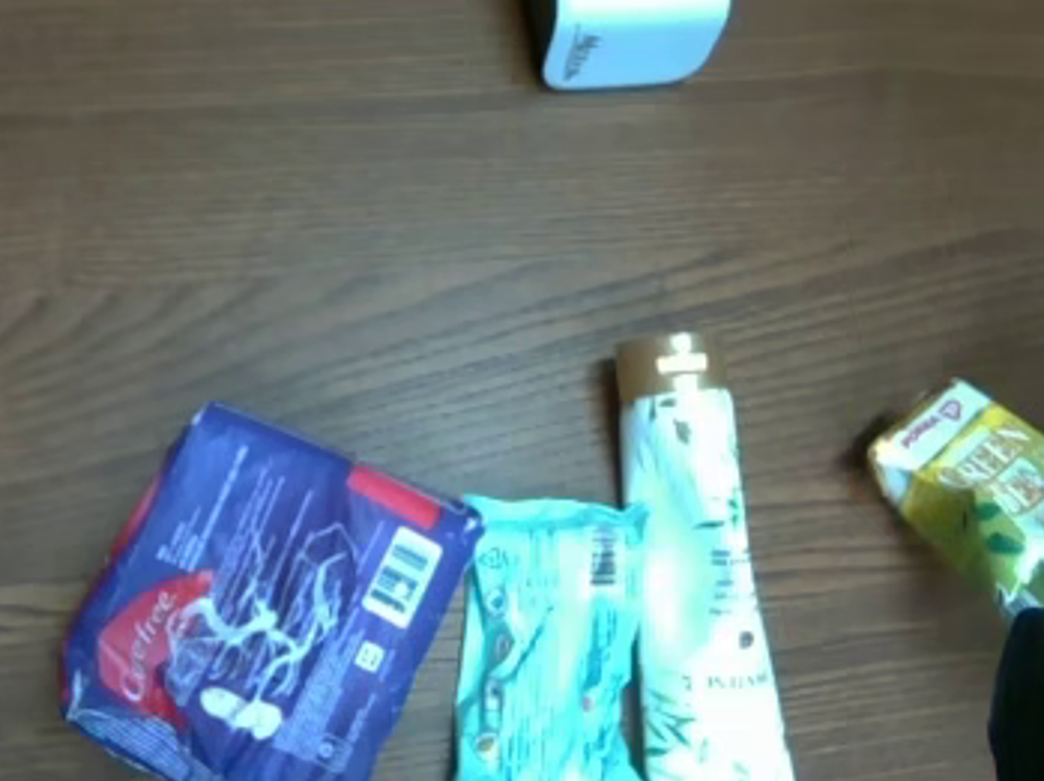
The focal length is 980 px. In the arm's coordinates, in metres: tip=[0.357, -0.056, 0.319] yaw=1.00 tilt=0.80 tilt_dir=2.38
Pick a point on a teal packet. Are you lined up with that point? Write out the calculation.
Teal packet: at (545, 767)
Where the gripper would land if it went straight down: (318, 654)
Offset right in the image: about 0.092 m
Offset up in the image: about -0.042 m
Image right, in the arm's axes = (cos(yaw), sin(yaw)) = (cos(1.00), sin(1.00)) = (0.540, 0.841)
Image up, in the arm's axes = (-sin(yaw), cos(yaw)) = (-0.841, 0.540)
Move = offset right * image right + offset up * image up = 0.092 * (0.540, 0.841) + (-0.042) * (-0.841, 0.540) = (0.085, 0.055) m
Target = tip + move = (0.357, -0.056) + (0.085, 0.055) = (0.442, -0.001) m
Distance to move = sqrt(0.085^2 + 0.055^2) = 0.101 m
Lined up (within 0.02 m)? 0.101 >= 0.02, so no
